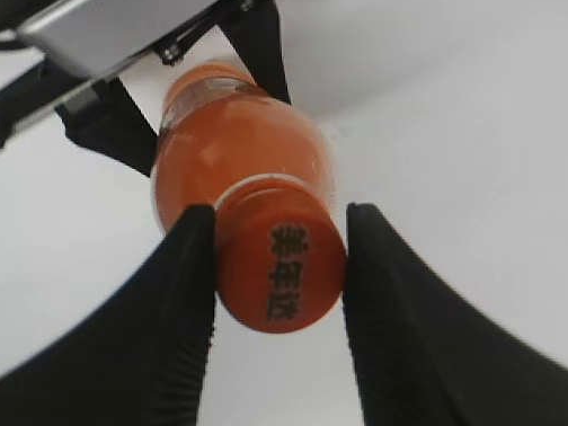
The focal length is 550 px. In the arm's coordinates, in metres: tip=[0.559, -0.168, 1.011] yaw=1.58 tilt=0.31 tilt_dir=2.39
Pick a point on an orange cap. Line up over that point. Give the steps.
Orange cap: pixel (278, 250)
Spot straight below the gripper: (282, 251)
Error right in the image ≈ -0.004 m
Error up in the image ≈ 0.005 m
Image right, in the arm's axes = (cos(yaw), sin(yaw)) = (cos(1.58), sin(1.58)) = (-0.009, 1.000)
Image up, in the arm's axes = (-sin(yaw), cos(yaw)) = (-1.000, -0.009)
Move = error right * image right + error up * image up = -0.004 * (-0.009, 1.000) + 0.005 * (-1.000, -0.009) = (-0.005, -0.004) m
New position = tip + move = (0.559, -0.168) + (-0.005, -0.004) = (0.554, -0.172) m
Distance to move = sqrt((-0.005)^2 + (-0.004)^2) = 0.006 m
Lined up already (within 0.02 m)? 0.006 < 0.02, so yes
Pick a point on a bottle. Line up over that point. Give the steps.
Bottle: pixel (238, 152)
Spot straight below the gripper: (282, 251)
Error right in the image ≈ -0.005 m
Error up in the image ≈ 0.016 m
Image right, in the arm's axes = (cos(yaw), sin(yaw)) = (cos(1.58), sin(1.58)) = (-0.009, 1.000)
Image up, in the arm's axes = (-sin(yaw), cos(yaw)) = (-1.000, -0.009)
Move = error right * image right + error up * image up = -0.005 * (-0.009, 1.000) + 0.016 * (-1.000, -0.009) = (-0.016, -0.005) m
New position = tip + move = (0.559, -0.168) + (-0.016, -0.005) = (0.543, -0.173) m
Distance to move = sqrt((-0.016)^2 + (-0.005)^2) = 0.017 m
Lined up already (within 0.02 m)? 0.017 < 0.02, so yes
